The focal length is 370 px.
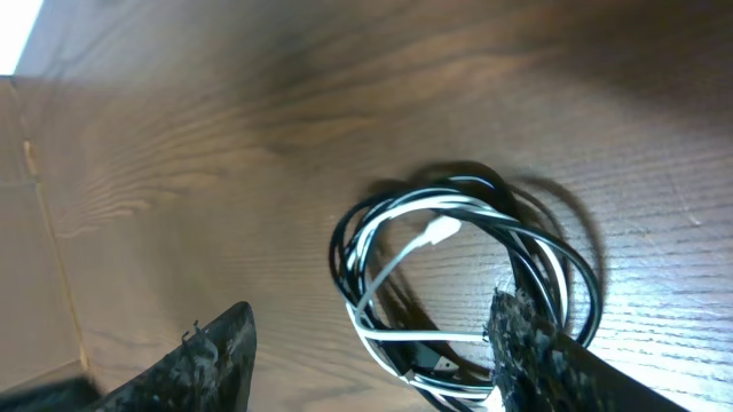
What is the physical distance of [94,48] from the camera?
0.465 metres

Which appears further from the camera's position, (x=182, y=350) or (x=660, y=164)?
(x=660, y=164)

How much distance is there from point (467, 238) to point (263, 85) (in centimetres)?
18.8

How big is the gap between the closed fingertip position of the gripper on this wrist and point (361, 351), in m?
0.189

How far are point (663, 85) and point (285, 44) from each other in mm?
217

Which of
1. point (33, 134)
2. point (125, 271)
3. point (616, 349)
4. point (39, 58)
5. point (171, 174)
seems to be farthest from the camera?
point (33, 134)

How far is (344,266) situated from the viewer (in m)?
0.233

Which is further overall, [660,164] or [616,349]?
[616,349]

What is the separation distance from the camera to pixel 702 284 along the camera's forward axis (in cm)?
14.5

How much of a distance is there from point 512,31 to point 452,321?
15.7 centimetres

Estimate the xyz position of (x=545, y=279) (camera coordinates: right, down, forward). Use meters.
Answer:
(0.087, 0.036, 0.176)

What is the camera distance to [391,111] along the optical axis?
218 mm

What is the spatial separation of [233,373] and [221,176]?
27.9 cm

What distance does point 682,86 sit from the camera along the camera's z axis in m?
0.139

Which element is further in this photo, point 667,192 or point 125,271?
point 125,271

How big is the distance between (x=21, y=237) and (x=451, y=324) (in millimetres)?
910

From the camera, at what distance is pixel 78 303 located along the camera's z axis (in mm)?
742

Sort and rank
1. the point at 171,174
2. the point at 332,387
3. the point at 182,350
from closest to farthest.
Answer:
the point at 182,350 → the point at 332,387 → the point at 171,174

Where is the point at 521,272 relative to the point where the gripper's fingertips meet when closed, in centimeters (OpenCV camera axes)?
(7.5, -0.2, 8.1)

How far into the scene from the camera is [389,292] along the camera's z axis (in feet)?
0.797

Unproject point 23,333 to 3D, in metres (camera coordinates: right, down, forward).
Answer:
(-0.672, 0.256, 0.730)

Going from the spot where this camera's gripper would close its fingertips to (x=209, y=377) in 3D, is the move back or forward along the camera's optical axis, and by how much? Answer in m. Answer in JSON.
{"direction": "back", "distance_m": 0.021}

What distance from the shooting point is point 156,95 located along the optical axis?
0.387 metres

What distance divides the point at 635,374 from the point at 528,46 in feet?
0.511

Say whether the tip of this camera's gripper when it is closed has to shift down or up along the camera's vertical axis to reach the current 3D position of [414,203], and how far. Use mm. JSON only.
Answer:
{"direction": "up", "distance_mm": 36}

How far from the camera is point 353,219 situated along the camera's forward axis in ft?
0.811

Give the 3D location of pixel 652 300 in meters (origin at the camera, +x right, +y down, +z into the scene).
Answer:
(0.123, 0.041, 0.156)
